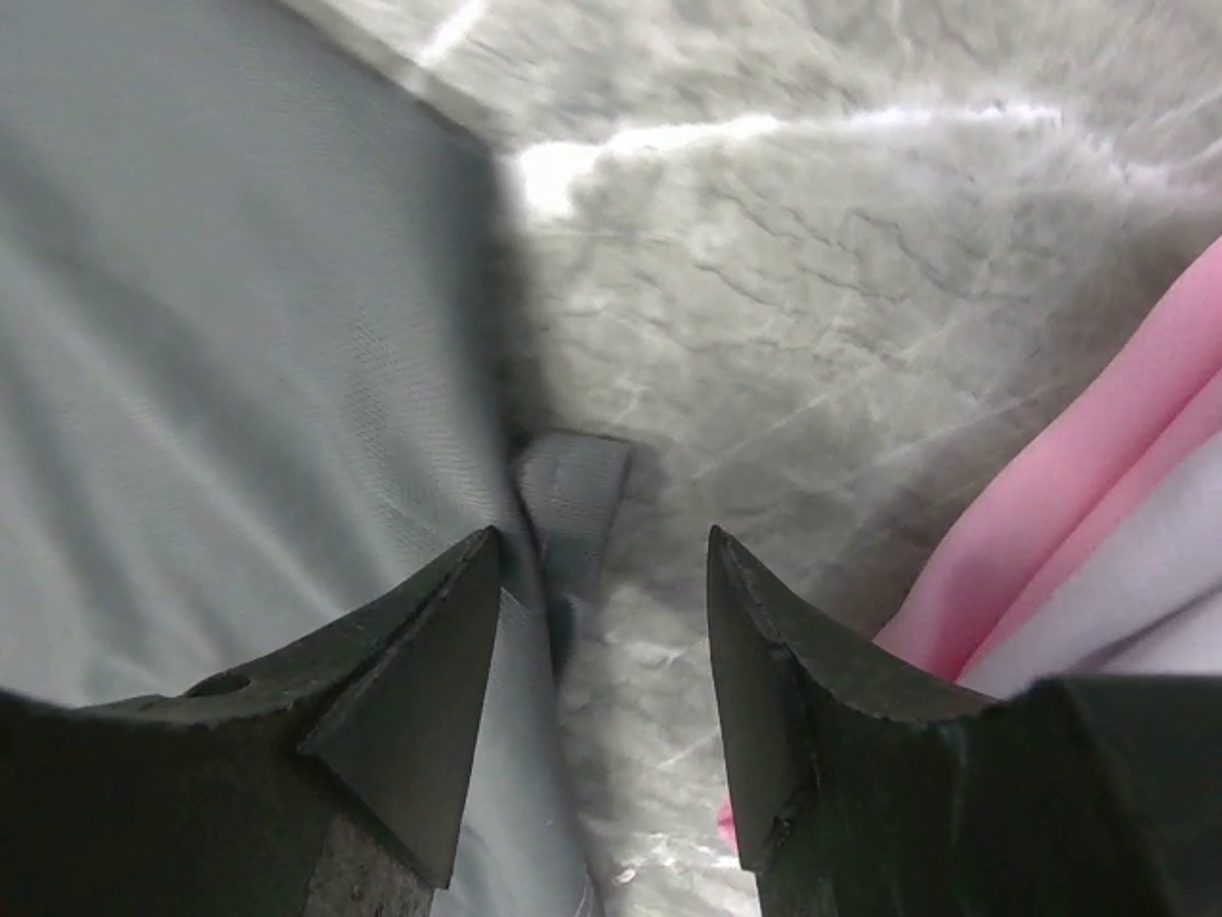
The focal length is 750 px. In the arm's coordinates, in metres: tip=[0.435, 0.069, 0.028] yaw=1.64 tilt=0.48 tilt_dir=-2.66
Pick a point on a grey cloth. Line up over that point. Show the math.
Grey cloth: at (252, 425)
Going straight down, the gripper lands at: (609, 524)
Gap right in the picture ≈ -0.081 m
Gap up in the picture ≈ 0.016 m
Picture right, in the arm's axes = (cos(yaw), sin(yaw)) = (cos(1.64), sin(1.64)) = (-0.069, 0.998)
Picture up, in the arm's axes = (-sin(yaw), cos(yaw)) = (-0.998, -0.069)
Move = gap right · picture right + gap up · picture up = -0.081 · (-0.069, 0.998) + 0.016 · (-0.998, -0.069) = (-0.010, -0.082) m
Goal = tip + move = (0.435, 0.069) + (-0.010, -0.082) = (0.425, -0.013) m
Length of the move = √((-0.010)² + (-0.082)²) = 0.083 m
Lined up already (within 0.02 m)? 0.083 ≥ 0.02, so no
